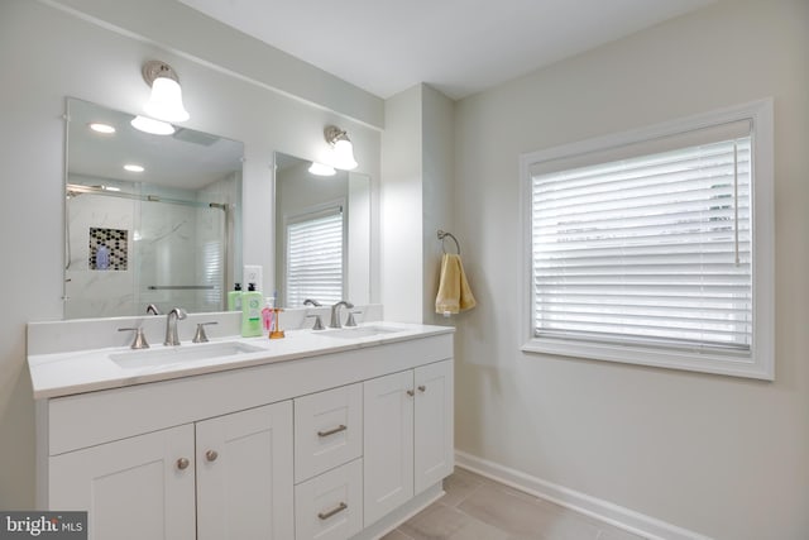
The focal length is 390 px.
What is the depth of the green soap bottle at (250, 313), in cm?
187.5
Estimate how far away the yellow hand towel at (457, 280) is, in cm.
239.3
